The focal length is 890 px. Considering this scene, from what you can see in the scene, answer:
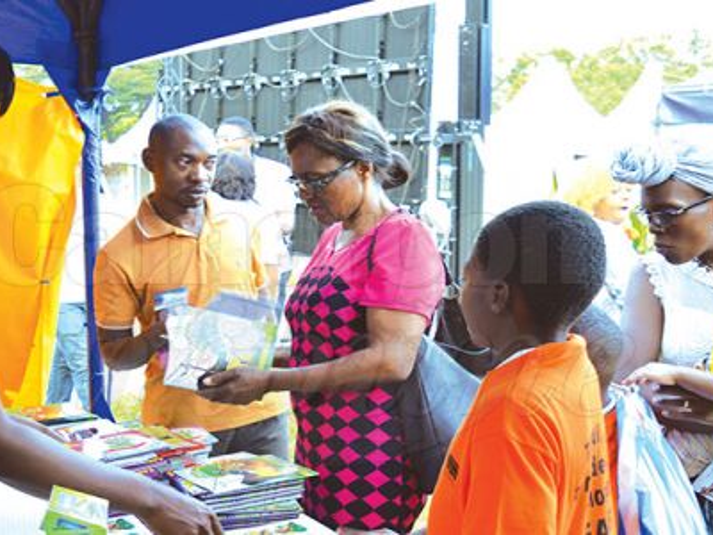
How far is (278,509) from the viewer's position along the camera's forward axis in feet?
6.25

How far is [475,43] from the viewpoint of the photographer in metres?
5.22

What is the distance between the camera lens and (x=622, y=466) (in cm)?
166

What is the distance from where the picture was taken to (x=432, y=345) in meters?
2.20

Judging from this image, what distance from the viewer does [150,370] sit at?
2.60 metres

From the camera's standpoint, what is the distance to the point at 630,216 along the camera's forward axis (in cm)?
500

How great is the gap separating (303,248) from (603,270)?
2997 millimetres

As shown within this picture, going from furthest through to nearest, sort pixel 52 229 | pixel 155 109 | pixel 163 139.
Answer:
pixel 155 109
pixel 52 229
pixel 163 139

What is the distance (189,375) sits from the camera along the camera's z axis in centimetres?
213

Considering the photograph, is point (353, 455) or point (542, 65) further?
point (542, 65)

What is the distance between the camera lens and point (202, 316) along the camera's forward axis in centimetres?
214

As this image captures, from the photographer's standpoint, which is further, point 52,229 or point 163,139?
point 52,229

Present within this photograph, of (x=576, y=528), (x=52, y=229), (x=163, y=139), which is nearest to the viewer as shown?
(x=576, y=528)

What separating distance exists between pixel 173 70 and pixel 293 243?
16.3 ft

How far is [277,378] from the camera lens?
7.03 feet

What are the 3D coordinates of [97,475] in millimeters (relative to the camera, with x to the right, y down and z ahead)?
(-368, 295, 1242)

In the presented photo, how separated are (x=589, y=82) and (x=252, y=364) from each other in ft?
83.1

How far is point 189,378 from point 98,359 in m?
1.10

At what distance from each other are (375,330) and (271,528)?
515 millimetres

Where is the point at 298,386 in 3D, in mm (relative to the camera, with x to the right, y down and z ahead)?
(-140, 286, 2150)

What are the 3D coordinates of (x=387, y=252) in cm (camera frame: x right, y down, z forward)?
(7, -4, 212)

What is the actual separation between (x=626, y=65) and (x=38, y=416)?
2471 cm

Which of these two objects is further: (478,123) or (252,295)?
(478,123)
